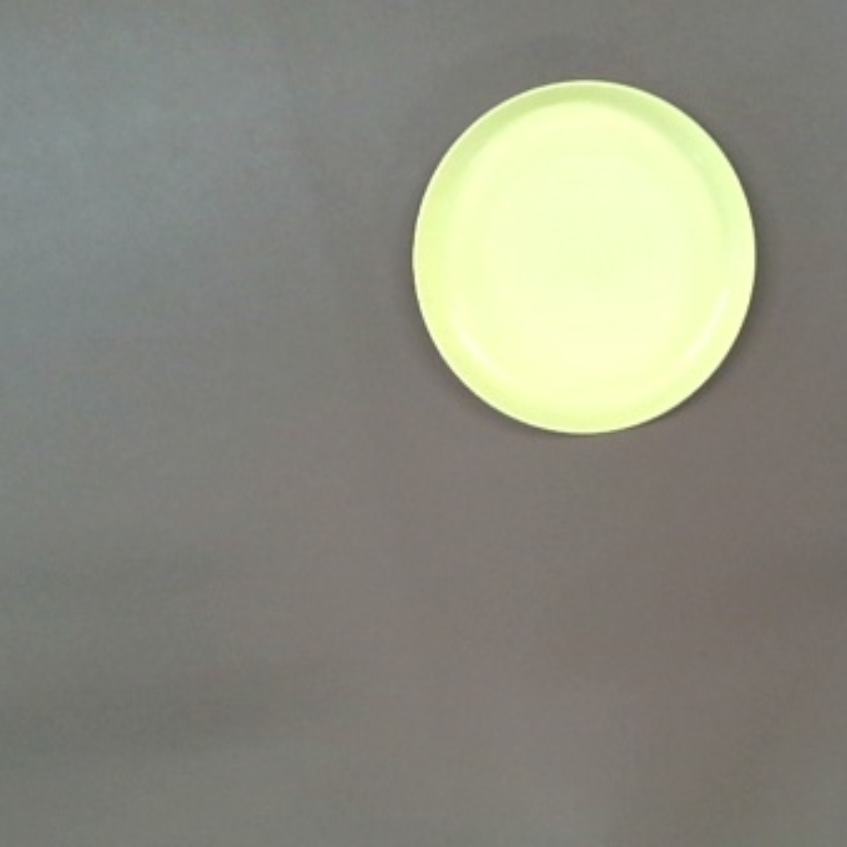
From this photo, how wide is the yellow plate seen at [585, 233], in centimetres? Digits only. 18.4
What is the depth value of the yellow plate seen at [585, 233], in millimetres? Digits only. 530
